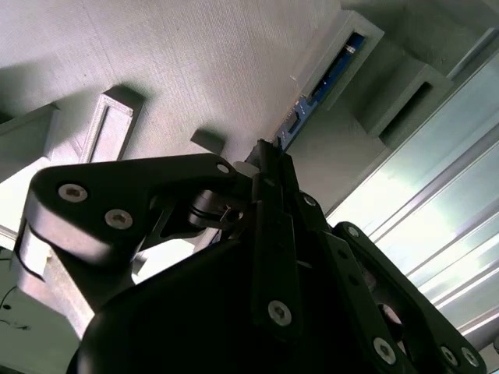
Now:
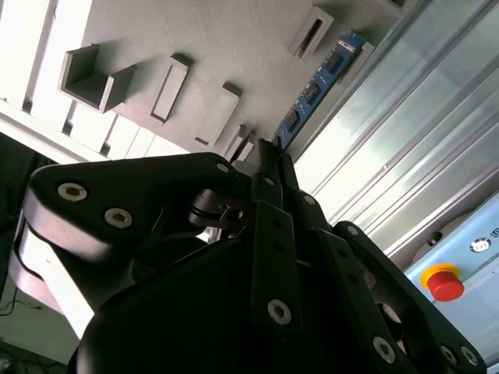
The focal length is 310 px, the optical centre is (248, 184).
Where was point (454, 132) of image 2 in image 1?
out of view
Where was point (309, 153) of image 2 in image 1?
hidden
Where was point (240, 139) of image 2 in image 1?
hidden
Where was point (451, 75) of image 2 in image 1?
out of view
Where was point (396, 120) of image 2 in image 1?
[461, 185]
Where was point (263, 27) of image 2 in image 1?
[257, 45]
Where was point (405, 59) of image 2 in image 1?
[488, 96]
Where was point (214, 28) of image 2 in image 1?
[175, 46]
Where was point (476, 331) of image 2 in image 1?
out of view
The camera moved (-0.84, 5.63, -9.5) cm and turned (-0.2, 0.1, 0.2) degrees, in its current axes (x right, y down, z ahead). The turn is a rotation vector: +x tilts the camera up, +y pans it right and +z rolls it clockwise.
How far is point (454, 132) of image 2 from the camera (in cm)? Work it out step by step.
Match in image 1: out of view, so can't triangulate
Estimated depth: about 27.3 cm
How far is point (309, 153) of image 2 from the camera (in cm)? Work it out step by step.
Match in image 1: hidden, so can't triangulate
Estimated depth: about 29.3 cm
